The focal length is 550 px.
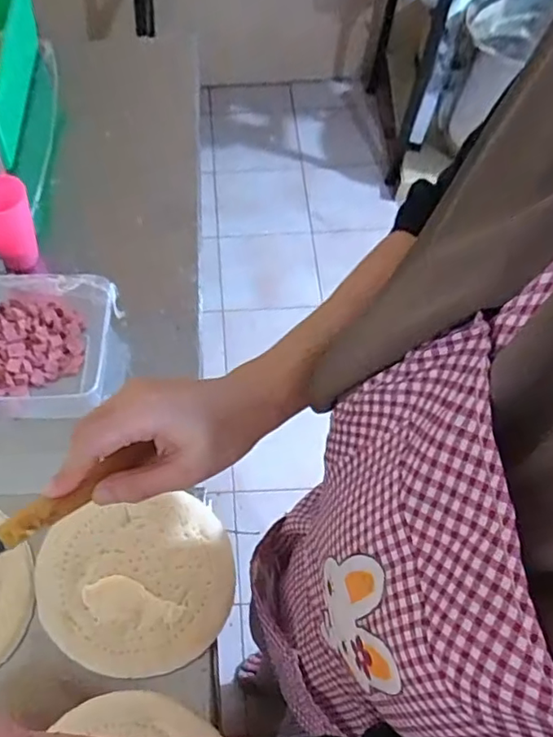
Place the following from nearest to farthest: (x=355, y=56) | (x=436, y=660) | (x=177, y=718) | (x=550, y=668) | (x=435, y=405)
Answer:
(x=550, y=668) < (x=436, y=660) < (x=435, y=405) < (x=177, y=718) < (x=355, y=56)

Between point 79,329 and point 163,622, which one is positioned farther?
point 79,329

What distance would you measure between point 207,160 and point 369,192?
0.57m

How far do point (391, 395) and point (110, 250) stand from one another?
178.4cm

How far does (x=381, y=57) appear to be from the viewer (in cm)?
233.8

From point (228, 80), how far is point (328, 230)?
68.0 cm

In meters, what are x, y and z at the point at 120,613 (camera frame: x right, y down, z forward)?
(-0.152, 0.241, 0.476)

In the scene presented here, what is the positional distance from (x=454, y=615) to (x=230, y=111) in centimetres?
237.2

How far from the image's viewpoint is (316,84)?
254.9 cm

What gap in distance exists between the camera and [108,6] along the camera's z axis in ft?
7.39

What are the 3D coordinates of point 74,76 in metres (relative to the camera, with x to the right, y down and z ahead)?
(-0.501, -0.637, 1.485)

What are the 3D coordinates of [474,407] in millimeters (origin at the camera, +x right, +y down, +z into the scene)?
(66, 19, 209)

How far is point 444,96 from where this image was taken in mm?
2104

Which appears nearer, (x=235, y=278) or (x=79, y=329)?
(x=79, y=329)

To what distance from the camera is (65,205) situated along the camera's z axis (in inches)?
68.36

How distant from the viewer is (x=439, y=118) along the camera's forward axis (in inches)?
84.49

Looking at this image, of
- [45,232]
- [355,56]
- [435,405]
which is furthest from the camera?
[355,56]

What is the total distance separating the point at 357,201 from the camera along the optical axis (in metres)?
2.20

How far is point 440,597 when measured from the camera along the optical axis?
0.20 m

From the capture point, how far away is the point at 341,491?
11.33 inches

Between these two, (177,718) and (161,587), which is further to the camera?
(161,587)

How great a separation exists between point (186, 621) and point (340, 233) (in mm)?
1760

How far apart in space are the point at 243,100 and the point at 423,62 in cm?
63.4
